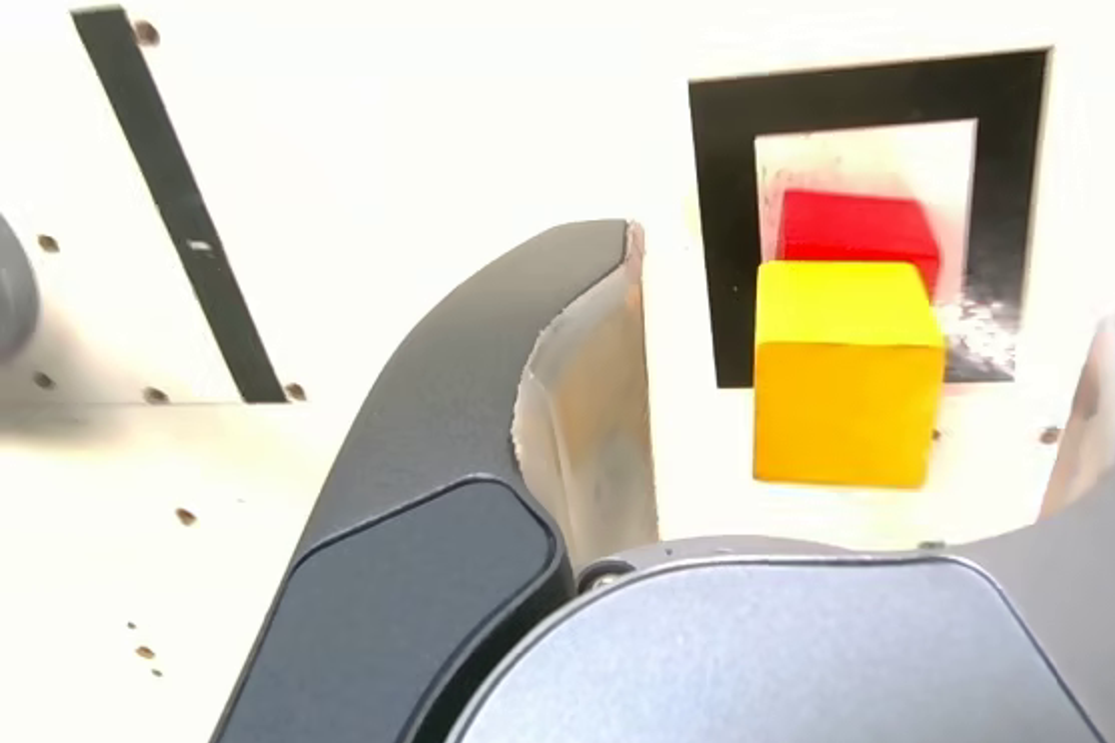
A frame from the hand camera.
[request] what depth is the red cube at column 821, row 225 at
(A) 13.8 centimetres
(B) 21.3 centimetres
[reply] (B) 21.3 centimetres
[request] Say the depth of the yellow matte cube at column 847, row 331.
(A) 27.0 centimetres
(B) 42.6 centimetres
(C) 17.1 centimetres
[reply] (C) 17.1 centimetres
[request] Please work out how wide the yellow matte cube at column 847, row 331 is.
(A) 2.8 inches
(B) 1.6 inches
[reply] (B) 1.6 inches
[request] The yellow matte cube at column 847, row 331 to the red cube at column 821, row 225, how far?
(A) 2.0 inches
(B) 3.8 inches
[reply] (A) 2.0 inches
